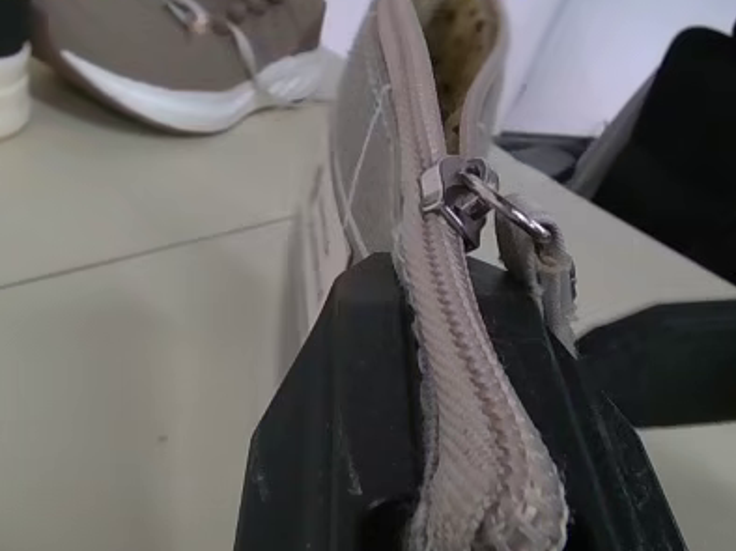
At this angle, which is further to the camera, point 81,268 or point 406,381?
point 81,268

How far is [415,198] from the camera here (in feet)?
0.269

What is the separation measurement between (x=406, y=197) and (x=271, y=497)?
3.7cm

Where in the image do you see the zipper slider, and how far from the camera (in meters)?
[462,198], 0.079 meters

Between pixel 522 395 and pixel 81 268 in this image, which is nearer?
pixel 522 395

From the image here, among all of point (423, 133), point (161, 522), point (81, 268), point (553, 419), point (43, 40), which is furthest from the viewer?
point (43, 40)

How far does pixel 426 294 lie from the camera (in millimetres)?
70

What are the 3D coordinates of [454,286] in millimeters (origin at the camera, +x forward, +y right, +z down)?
(69, 8, 1)

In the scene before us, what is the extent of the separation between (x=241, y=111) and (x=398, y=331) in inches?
15.54

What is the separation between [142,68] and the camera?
372 millimetres

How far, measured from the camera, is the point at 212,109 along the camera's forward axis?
41.2 cm

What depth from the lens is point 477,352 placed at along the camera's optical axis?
0.064m

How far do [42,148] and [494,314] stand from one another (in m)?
0.329

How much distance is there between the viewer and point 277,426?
0.068 m

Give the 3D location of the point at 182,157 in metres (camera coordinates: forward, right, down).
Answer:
(0.390, -0.100, -0.063)

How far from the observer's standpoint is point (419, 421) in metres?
0.064

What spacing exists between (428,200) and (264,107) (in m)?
0.430

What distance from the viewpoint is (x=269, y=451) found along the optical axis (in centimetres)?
6.7
